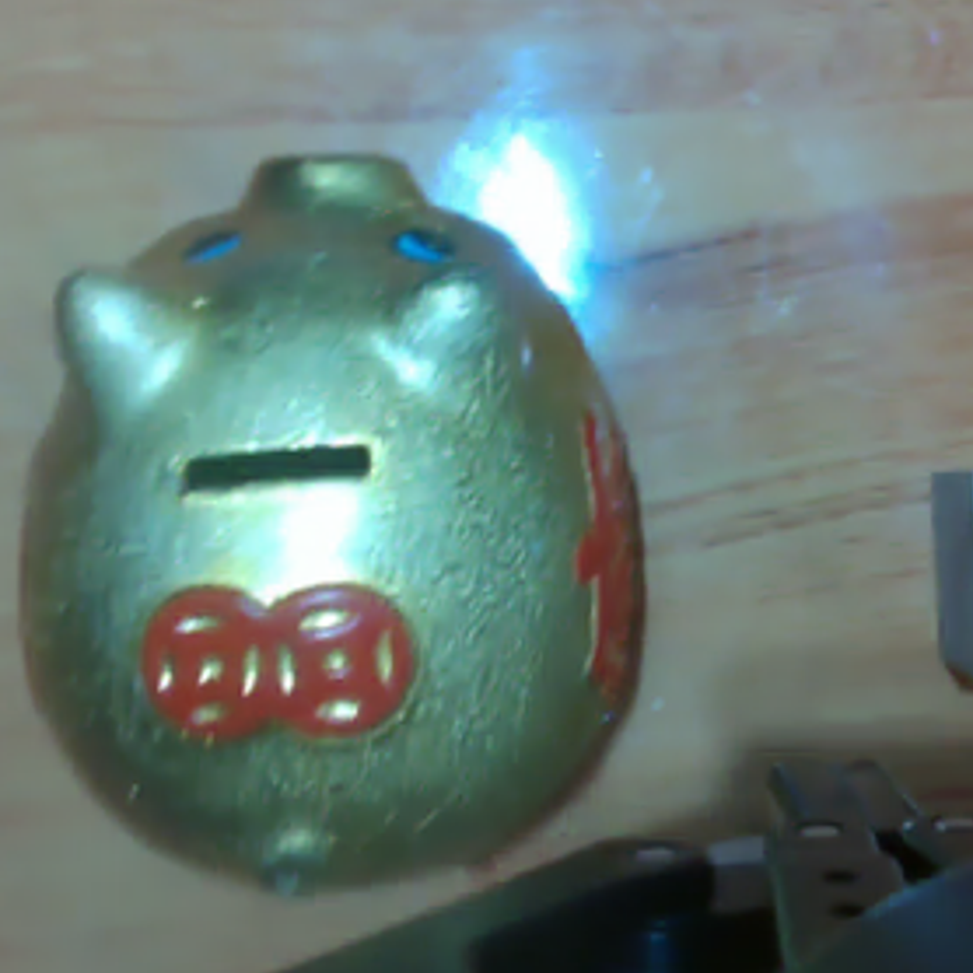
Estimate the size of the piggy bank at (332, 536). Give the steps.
Real span ≈ 15.3 cm
Endpoints: (332, 159), (332, 883)
Apparent span = 883 - 159 = 724 px
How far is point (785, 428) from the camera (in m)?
0.413
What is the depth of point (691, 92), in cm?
41.4
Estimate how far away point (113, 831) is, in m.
0.419
